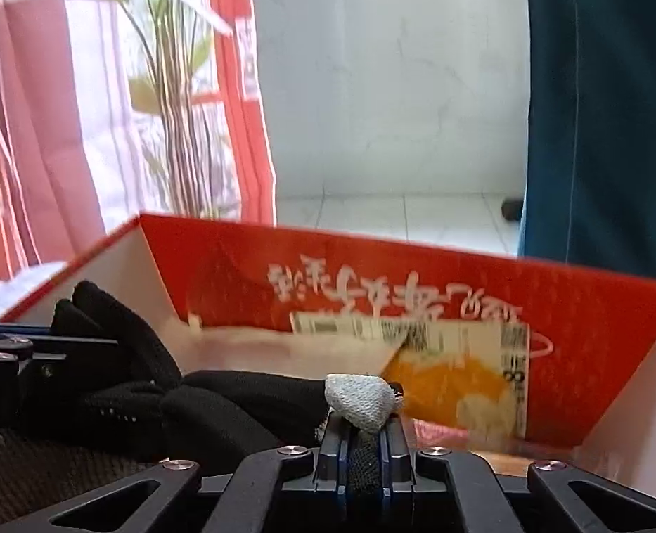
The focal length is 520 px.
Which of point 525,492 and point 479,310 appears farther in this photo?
point 479,310

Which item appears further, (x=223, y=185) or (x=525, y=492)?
(x=223, y=185)

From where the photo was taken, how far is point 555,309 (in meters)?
0.228

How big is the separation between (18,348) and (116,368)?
45mm

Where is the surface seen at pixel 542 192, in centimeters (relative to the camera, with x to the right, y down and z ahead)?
(14.3, -5.2, 33.2)

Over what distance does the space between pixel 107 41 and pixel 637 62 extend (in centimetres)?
61.0

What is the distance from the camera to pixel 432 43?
1.720m

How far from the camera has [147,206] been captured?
743 millimetres

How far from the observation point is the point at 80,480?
0.145 m

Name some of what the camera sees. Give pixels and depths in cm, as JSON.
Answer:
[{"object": "box", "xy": [600, 320], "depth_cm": 22.1}]

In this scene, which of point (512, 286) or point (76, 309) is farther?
point (512, 286)

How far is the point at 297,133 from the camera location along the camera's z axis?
1.943 meters

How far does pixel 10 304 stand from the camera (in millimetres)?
478

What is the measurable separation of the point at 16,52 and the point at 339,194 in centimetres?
159.7

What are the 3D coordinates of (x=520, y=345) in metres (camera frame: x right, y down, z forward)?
(0.094, 0.038, 0.243)

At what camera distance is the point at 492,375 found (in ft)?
0.836

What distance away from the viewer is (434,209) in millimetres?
1861

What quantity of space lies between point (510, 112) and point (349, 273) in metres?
1.753
